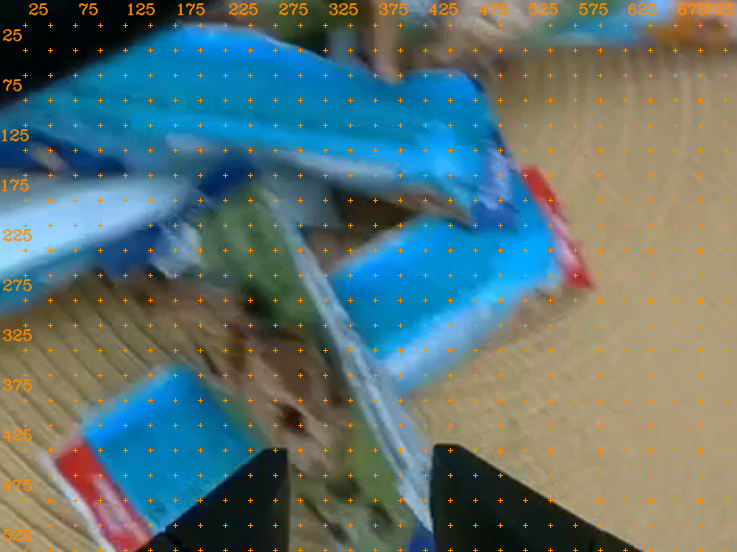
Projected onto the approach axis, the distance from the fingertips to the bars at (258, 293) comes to 1.5 inches.
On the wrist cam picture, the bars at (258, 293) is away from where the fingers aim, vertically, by 0.9 inches up.
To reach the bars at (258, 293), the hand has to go left.
